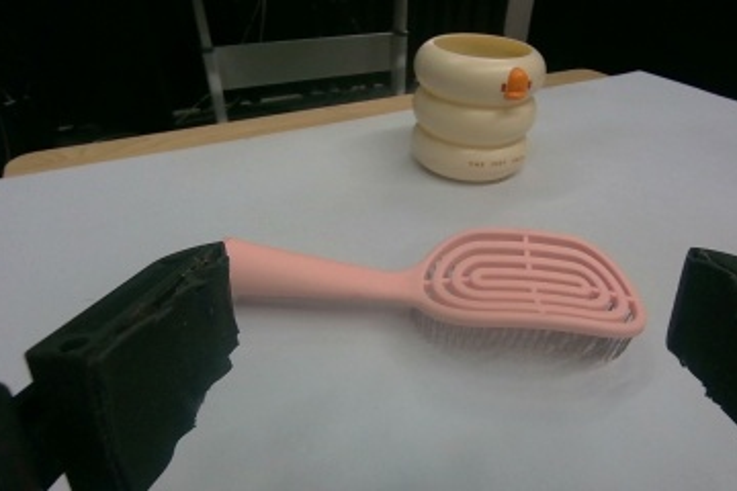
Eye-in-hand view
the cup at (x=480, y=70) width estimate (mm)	96
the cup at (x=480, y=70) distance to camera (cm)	31.6
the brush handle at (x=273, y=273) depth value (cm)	22.8
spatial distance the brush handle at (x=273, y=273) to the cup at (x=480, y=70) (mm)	204
